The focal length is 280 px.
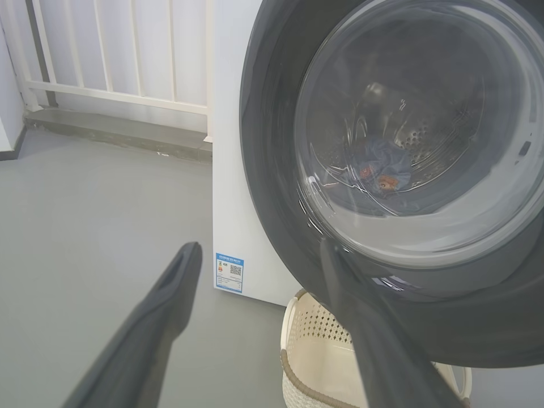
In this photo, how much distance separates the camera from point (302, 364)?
1.837 feet

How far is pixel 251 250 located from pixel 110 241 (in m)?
0.427

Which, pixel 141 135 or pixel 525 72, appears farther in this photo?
pixel 141 135

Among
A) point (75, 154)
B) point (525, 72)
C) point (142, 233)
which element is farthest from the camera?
point (75, 154)

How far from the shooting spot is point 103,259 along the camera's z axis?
0.697 meters

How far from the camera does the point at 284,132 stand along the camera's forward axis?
47.6 cm

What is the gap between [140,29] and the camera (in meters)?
1.186

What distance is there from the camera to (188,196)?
40.99 inches

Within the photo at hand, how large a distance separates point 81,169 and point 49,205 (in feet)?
0.904

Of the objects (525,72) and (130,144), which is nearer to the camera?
(525,72)

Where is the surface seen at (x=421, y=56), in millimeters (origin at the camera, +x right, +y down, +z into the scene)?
(220, -216, 409)

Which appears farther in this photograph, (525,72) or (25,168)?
(25,168)

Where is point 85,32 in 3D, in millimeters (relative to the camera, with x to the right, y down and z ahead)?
(-846, -782, 1240)

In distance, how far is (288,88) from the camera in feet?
1.450

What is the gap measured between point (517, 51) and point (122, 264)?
858mm

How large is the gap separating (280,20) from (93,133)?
50.11 inches

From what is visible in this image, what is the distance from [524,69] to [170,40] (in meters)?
1.231

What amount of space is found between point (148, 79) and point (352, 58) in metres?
1.162

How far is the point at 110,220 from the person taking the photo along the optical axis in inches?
33.24

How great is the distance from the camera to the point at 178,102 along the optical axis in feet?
4.356

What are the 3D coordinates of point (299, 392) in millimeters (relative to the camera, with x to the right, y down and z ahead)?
(42, 287, 402)

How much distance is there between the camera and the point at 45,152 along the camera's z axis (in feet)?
3.795

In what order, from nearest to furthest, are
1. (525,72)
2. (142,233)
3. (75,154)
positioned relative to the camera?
(525,72), (142,233), (75,154)
